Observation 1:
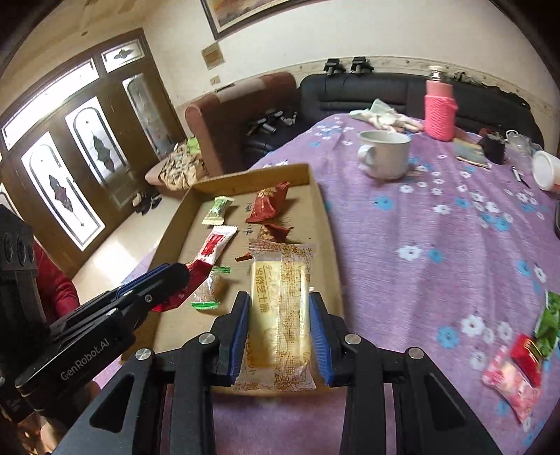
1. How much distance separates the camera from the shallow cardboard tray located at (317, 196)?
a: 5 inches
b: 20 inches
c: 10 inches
c
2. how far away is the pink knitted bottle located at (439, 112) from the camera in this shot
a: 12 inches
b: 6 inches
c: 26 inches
a
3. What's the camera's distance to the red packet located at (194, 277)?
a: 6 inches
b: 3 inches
a
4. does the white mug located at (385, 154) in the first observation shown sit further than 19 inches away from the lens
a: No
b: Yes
a
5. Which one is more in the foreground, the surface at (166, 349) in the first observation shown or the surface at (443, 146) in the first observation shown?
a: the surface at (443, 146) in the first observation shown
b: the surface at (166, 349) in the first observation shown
b
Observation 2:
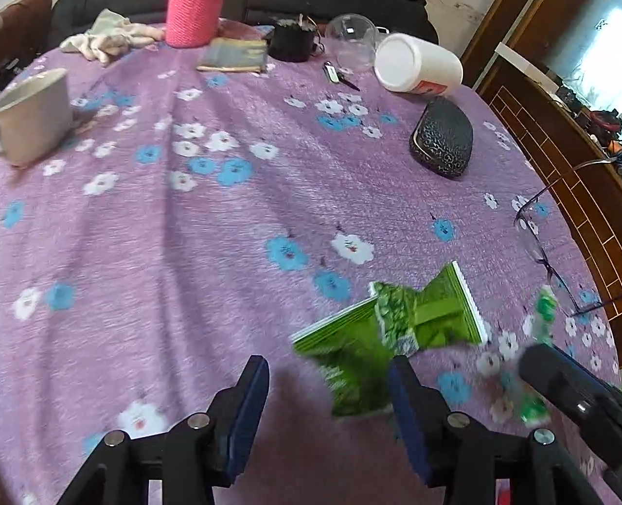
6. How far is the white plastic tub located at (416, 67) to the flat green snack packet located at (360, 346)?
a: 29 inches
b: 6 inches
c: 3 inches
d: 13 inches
d
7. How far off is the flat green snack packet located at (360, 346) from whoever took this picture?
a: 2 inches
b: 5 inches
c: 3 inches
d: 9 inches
b
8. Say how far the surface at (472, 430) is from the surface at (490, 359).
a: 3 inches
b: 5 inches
b
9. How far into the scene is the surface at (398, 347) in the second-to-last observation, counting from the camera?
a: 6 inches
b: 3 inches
a
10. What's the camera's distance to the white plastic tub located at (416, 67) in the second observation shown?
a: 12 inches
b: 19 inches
a
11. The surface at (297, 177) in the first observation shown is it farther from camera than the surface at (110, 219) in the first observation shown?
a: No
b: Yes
a
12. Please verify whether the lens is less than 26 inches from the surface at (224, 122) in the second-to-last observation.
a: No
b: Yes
a
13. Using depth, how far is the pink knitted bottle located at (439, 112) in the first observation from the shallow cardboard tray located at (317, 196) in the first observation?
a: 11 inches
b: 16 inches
b
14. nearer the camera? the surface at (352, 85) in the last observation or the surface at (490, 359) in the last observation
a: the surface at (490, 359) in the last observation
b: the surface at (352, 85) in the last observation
a
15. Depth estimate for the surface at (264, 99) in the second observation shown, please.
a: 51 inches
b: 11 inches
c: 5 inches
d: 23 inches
b
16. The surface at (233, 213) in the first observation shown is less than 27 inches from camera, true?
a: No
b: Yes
b
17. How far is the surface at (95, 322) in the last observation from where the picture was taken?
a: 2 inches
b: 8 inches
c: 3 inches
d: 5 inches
d
